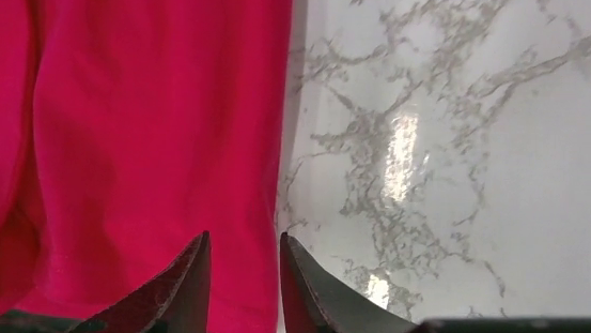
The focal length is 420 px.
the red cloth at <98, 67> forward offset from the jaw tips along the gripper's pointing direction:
3.1 inches
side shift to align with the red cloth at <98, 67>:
Left: 2.5 inches
